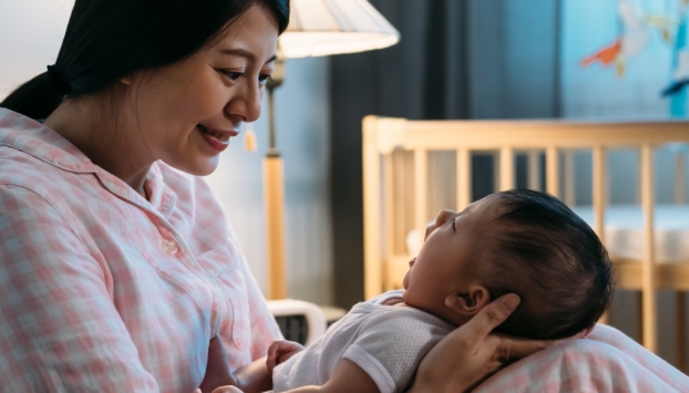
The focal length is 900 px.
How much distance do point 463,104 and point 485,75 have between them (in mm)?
123

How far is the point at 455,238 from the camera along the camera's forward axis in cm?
105

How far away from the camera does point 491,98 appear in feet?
9.70

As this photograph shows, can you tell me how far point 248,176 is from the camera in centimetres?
284

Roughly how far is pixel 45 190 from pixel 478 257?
472 mm

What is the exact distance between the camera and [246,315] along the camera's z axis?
4.11ft

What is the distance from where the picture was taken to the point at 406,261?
2.40 meters

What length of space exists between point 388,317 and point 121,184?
0.35 meters

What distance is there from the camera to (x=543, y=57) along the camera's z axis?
2929 millimetres

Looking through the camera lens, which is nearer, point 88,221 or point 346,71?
point 88,221

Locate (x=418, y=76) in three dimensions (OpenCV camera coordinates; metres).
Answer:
(0.25, -0.40, 3.03)

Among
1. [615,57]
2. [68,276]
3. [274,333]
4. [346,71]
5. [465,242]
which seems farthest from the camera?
[346,71]

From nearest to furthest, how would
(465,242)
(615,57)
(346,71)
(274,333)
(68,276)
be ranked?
(68,276)
(465,242)
(274,333)
(615,57)
(346,71)

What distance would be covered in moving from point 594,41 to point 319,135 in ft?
3.27

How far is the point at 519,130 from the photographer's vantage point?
2.17 meters

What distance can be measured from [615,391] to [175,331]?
0.48 meters

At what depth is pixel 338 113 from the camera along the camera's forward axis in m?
3.26

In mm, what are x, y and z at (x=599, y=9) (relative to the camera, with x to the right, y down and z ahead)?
(821, -602, 2922)

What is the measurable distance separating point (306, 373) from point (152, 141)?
33 centimetres

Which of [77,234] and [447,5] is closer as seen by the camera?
[77,234]

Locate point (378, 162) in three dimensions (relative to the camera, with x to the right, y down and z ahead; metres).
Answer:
(0.09, -0.09, 2.40)

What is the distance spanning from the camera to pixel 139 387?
84 cm

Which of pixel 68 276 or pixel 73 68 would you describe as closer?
pixel 68 276
